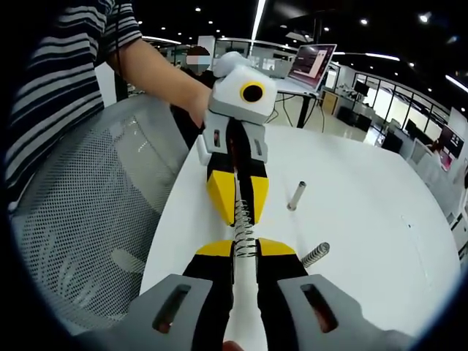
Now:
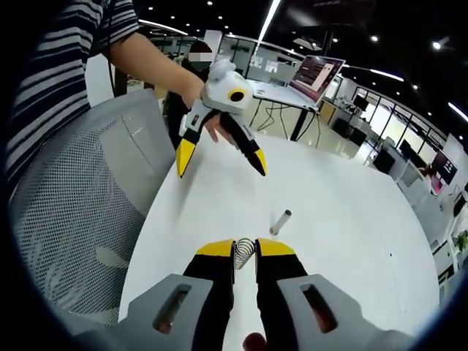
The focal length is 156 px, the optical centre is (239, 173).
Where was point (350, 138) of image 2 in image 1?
[356, 125]
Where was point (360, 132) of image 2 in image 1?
[365, 118]
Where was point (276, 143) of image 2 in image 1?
[283, 130]
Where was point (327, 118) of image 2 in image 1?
[330, 108]
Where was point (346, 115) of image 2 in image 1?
[348, 102]
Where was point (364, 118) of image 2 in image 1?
[367, 104]
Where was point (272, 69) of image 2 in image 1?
[270, 67]
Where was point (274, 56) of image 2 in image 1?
[270, 54]
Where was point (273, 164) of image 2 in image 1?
[281, 149]
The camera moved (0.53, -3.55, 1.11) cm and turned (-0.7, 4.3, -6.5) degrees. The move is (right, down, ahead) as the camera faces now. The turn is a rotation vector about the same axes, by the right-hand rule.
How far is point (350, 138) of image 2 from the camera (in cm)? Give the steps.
Match in image 1: (356, 125)
Lens distortion: too large to triangulate
Depth by eye ≈ 386.4 cm
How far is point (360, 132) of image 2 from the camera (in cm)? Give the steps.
Match in image 1: (365, 118)
Lens distortion: too large to triangulate
Depth by eye ≈ 362.7 cm
